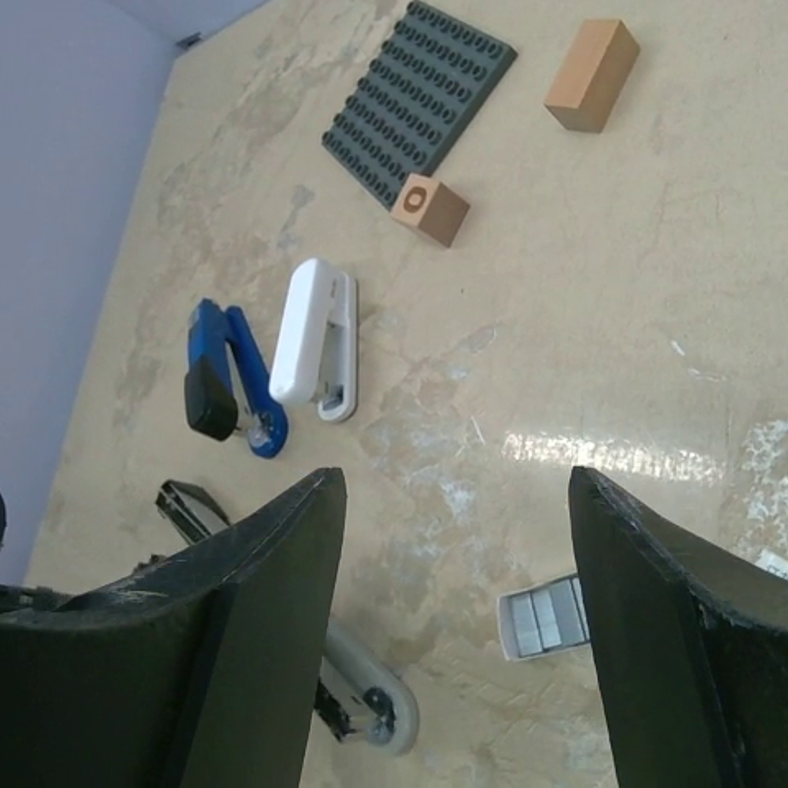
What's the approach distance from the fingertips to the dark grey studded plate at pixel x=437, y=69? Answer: Depth-wise, along the approach, the dark grey studded plate at pixel x=437, y=69 lies in front of the fingers by 0.372 m.
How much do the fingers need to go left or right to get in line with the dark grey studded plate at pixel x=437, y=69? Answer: I need to move sideways to line up with the dark grey studded plate at pixel x=437, y=69, and the move is 0.014 m to the left.
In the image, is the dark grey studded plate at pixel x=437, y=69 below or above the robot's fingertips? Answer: In the image, the dark grey studded plate at pixel x=437, y=69 is above the robot's fingertips.
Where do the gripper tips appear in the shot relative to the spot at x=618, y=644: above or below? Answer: In the shot, the gripper tips are above the spot at x=618, y=644.
